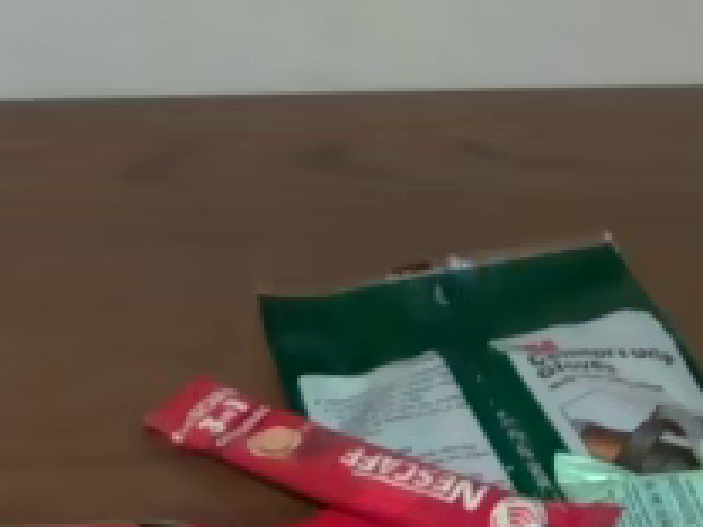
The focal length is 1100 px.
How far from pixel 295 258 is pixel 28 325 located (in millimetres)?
119

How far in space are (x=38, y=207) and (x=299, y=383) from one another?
7.03 inches

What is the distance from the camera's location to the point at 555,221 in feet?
1.694

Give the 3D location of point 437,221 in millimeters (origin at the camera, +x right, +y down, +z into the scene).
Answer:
(36, -19, 509)

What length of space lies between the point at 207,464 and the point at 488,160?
264mm

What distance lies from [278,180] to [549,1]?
0.193m

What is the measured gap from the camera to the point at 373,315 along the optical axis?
0.414m

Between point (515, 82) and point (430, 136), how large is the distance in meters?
0.083

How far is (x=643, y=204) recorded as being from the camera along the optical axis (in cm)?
53.9

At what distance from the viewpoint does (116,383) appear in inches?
15.34

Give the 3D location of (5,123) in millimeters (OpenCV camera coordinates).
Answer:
(-186, -76, 566)

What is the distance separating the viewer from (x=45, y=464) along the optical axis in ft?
1.147

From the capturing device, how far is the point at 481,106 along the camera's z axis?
625 mm

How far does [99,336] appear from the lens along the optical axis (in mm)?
413

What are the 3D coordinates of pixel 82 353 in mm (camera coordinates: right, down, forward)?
(-101, 34, 403)

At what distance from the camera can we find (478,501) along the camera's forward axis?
0.314 metres

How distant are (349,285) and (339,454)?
127 mm

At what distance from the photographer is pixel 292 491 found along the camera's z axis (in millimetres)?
349
